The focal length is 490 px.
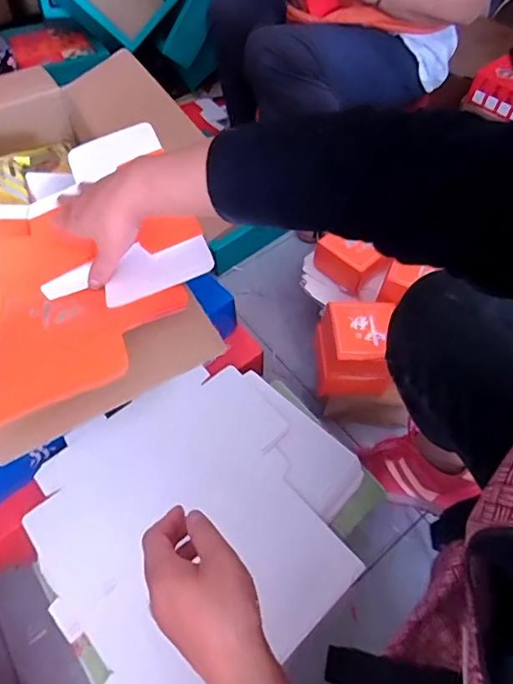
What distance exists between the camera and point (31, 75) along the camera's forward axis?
0.668 meters

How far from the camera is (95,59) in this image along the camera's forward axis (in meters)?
1.186

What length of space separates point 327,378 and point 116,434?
342mm

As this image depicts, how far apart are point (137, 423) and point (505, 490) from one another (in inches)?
18.70

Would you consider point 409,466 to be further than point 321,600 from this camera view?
Yes

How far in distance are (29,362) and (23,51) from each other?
1.369m

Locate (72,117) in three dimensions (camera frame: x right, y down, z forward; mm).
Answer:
(-275, -335, 678)

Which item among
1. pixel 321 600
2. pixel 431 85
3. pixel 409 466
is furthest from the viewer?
pixel 431 85

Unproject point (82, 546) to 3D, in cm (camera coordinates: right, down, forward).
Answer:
(-20.4, 23.4, 59.7)

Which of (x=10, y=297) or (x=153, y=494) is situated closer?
(x=10, y=297)

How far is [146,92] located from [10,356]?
0.392 m

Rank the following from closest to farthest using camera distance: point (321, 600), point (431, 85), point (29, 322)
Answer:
point (29, 322) → point (321, 600) → point (431, 85)

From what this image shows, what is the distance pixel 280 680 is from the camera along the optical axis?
0.316 metres

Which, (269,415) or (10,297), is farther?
(269,415)

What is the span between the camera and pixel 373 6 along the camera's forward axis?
835 mm

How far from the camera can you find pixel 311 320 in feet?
3.530

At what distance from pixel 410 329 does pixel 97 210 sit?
305 millimetres

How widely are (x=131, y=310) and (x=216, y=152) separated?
0.533ft

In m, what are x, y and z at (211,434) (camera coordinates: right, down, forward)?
(-0.060, 0.118, 0.664)

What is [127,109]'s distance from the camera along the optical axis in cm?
60.5

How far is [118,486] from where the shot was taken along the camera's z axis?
629 mm

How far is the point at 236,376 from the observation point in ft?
2.322

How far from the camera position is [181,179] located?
36.1 cm
